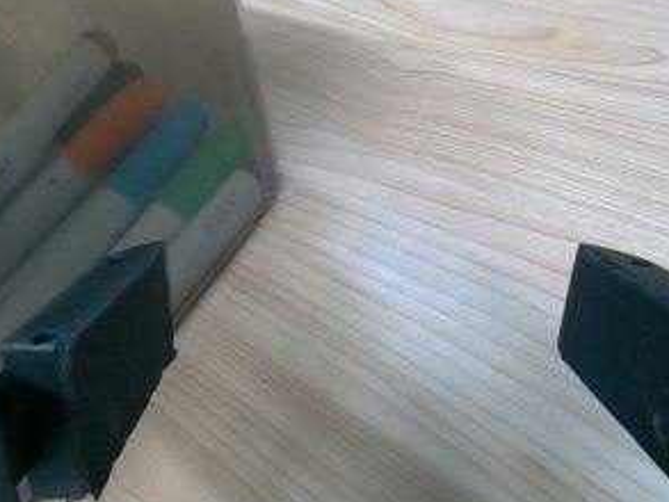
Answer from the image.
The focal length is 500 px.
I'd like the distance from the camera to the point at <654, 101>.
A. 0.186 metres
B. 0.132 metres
A.
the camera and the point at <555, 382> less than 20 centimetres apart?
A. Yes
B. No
A.
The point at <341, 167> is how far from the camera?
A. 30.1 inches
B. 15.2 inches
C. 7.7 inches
C.
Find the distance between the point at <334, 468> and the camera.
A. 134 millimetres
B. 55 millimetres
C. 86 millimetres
A.
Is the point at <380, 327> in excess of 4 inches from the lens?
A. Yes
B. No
A.
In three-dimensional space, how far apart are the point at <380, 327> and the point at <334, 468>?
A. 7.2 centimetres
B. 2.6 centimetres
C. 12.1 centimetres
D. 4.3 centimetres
D.
